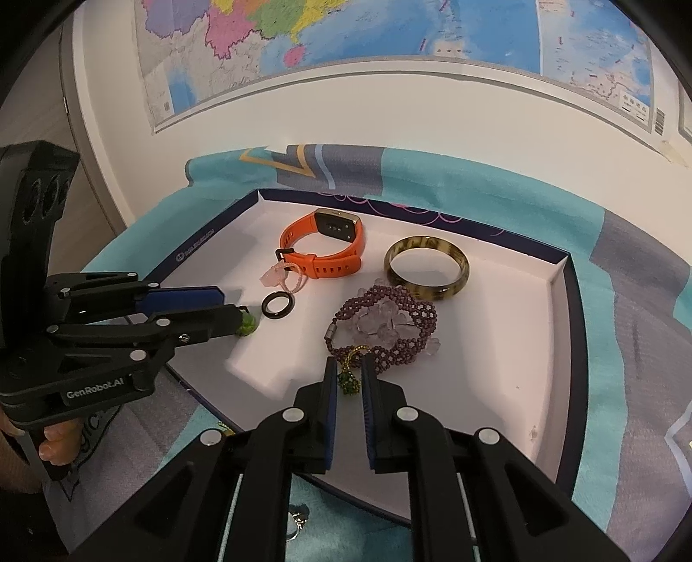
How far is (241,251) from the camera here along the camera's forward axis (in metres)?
0.224

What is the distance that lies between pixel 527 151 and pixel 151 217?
53.9 cm

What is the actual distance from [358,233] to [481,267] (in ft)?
0.315

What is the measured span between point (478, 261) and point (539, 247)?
50 mm

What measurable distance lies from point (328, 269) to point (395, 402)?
11.5 centimetres

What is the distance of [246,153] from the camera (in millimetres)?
351

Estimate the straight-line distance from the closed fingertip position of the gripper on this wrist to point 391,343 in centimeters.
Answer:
2.6

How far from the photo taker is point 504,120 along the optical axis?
17.9 centimetres

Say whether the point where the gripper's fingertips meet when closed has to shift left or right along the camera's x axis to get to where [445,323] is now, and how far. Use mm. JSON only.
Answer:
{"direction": "right", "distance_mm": 58}

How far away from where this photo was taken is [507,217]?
22.5 centimetres

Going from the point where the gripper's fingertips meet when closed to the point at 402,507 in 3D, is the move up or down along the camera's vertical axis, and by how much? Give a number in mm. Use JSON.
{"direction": "down", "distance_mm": 55}

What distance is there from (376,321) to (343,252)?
63mm

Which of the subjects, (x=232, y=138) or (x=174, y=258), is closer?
(x=174, y=258)

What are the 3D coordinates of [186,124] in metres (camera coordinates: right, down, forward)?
(-0.332, -0.362, 0.384)

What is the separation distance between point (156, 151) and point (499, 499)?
0.853 m

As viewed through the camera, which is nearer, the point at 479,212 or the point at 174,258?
the point at 174,258

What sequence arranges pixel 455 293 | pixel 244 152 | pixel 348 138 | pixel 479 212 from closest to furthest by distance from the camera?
pixel 455 293
pixel 479 212
pixel 348 138
pixel 244 152

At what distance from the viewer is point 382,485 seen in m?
0.097

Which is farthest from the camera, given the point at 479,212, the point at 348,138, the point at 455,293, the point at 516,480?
the point at 348,138

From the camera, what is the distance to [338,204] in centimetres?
22.2

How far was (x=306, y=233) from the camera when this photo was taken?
22.4 cm

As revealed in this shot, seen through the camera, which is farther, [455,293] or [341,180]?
[341,180]

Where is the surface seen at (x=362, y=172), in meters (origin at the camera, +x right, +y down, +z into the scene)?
(0.017, -0.148, 0.285)

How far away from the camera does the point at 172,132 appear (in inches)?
16.55

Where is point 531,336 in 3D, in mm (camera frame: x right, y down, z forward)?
(116, 24, 137)

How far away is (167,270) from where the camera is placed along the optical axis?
18.9 centimetres

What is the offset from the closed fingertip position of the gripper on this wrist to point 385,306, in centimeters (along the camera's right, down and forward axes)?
(1.9, -3.3, 0.8)
